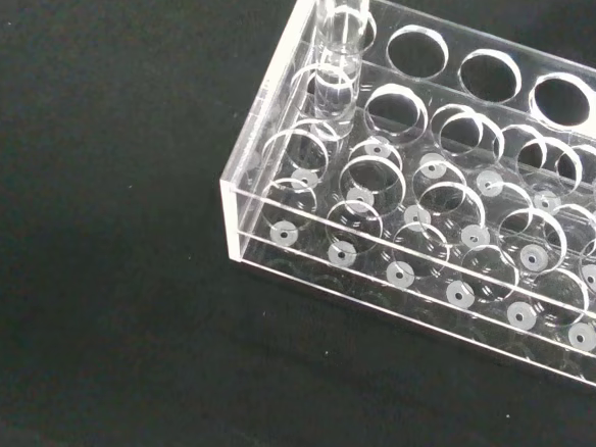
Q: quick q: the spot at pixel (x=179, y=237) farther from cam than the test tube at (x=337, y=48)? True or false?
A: true
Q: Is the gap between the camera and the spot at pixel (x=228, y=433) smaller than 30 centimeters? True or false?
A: true
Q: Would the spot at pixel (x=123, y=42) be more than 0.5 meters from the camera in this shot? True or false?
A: false
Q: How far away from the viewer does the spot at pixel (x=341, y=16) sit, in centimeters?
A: I'd say 19.5 centimeters.
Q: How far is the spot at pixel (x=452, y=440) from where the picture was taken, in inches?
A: The camera is 9.0 inches from the spot at pixel (x=452, y=440).
